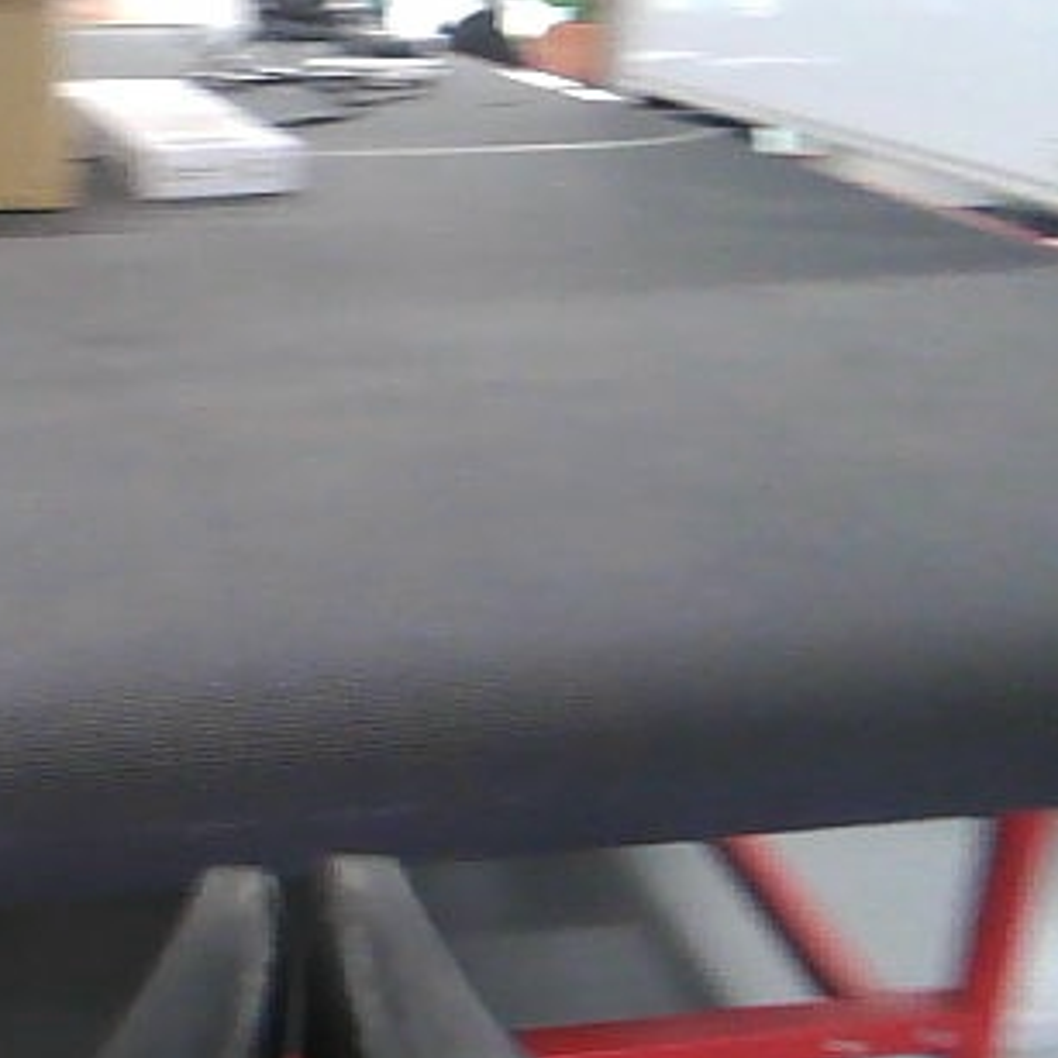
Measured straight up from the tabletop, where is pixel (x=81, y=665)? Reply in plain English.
Its height is 0 mm.
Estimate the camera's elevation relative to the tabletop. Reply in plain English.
It's 265 mm up.
